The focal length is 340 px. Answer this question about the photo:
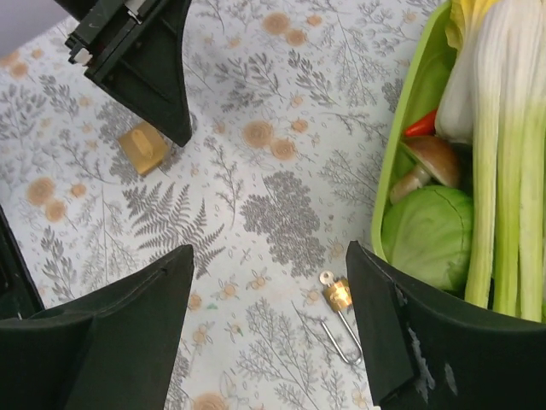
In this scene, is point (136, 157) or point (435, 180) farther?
point (136, 157)

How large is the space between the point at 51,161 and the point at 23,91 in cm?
14.1

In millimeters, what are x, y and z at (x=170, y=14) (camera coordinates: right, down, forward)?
(-68, -128, 219)

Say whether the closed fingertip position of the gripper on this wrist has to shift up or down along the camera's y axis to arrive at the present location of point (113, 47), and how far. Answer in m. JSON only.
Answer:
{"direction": "up", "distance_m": 0.121}

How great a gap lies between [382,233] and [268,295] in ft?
0.47

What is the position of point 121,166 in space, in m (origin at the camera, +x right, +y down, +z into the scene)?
(-0.202, -0.057, 0.445)

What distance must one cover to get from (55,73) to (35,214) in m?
0.23

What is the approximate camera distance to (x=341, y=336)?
35.2cm

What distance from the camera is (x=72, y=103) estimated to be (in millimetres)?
486

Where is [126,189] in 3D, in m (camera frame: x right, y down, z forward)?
(-0.190, -0.025, 0.433)

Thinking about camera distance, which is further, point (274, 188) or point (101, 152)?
point (101, 152)

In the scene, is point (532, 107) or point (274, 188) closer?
point (532, 107)

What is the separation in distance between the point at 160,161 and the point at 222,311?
20.5cm

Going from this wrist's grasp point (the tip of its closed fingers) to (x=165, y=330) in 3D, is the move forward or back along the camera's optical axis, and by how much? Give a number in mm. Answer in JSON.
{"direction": "back", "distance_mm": 38}

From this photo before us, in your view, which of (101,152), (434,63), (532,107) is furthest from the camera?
(101,152)

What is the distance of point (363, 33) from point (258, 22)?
0.502ft

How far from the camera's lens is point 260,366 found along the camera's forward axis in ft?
1.16

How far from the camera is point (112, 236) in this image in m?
0.42

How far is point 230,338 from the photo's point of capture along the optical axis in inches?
14.35

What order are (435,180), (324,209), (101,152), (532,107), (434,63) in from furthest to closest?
(101,152)
(434,63)
(324,209)
(435,180)
(532,107)

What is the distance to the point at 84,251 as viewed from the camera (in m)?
0.41

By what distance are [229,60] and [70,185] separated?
0.28 m

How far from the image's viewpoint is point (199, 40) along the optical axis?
0.49m

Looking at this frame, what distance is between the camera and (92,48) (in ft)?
0.67

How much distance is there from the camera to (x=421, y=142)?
1.114 ft

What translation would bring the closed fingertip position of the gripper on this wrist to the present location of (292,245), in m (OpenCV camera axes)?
(0.023, 0.023, 0.237)

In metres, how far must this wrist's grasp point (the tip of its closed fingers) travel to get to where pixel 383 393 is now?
0.07
